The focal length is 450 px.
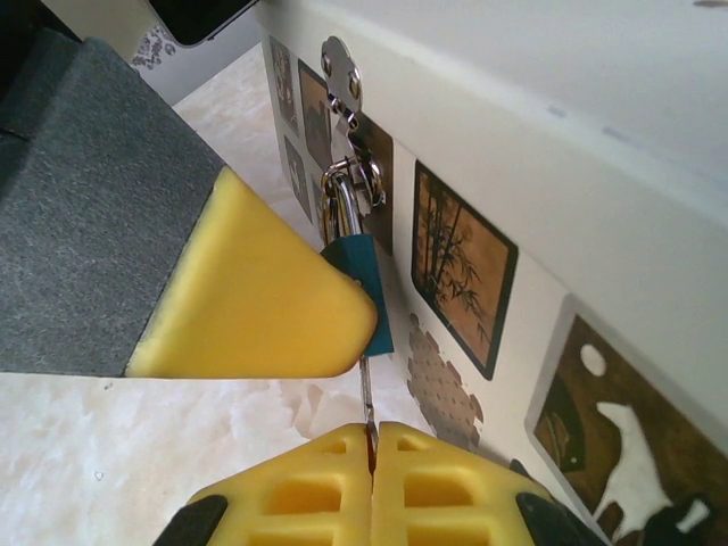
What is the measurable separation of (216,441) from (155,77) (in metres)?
0.58

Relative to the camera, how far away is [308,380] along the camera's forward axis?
211 mm

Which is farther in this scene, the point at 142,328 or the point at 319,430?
the point at 319,430

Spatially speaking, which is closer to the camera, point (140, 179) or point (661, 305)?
point (661, 305)

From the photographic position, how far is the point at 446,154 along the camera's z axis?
6.8 cm

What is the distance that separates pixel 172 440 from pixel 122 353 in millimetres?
177

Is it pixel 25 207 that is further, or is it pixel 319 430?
pixel 319 430

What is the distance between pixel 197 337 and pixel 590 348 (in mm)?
55

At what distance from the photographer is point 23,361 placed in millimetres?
66

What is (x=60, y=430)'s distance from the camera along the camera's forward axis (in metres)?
0.26

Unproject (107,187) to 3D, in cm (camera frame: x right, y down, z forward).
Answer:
(-3.9, -1.4, 6.8)

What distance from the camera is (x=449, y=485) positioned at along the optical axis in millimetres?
71

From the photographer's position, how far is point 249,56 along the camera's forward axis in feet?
1.91

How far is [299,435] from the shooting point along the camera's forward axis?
0.19 meters

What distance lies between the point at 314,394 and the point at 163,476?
82 mm

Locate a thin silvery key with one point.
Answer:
[366, 393]

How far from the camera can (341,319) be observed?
81mm

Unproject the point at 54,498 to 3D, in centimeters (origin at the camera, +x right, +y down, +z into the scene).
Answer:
(-15.7, 11.2, 22.3)

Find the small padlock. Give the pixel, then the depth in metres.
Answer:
(364, 272), 0.093 metres

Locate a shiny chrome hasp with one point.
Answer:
[339, 68]
